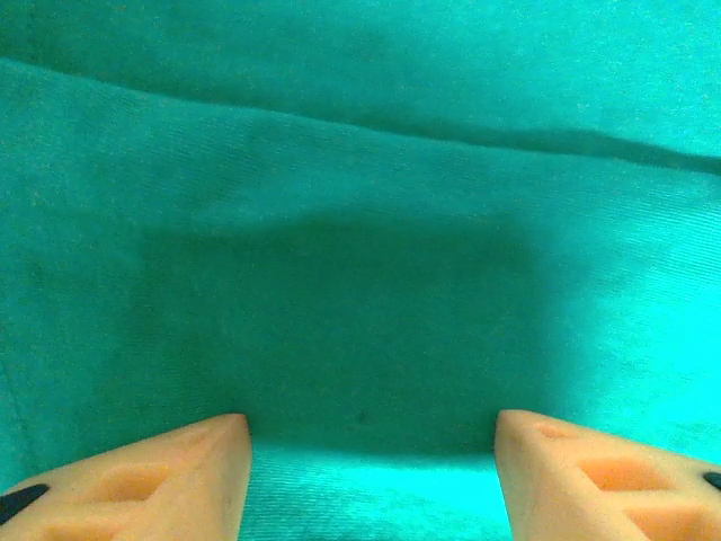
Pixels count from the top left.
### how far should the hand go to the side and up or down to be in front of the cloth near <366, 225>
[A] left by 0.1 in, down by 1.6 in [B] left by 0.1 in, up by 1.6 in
B

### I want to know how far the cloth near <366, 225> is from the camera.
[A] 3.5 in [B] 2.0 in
A

